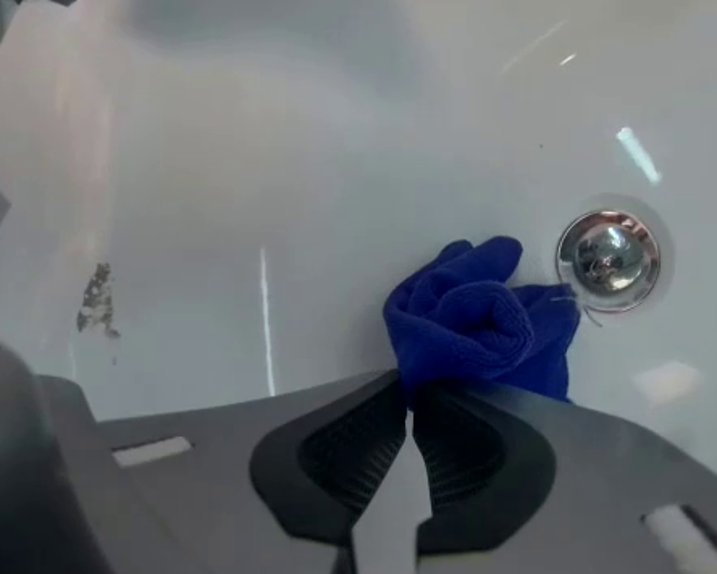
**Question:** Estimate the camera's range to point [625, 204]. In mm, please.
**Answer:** Around 96 millimeters.

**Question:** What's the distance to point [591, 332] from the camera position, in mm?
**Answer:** Around 109 millimeters.

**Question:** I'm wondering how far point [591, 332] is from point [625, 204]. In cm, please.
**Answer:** roughly 9.4 centimeters

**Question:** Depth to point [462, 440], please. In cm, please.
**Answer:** Looks like 7.4 centimeters.

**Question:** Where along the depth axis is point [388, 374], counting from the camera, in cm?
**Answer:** Looks like 10.2 centimeters.

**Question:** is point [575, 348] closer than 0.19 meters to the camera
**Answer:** yes

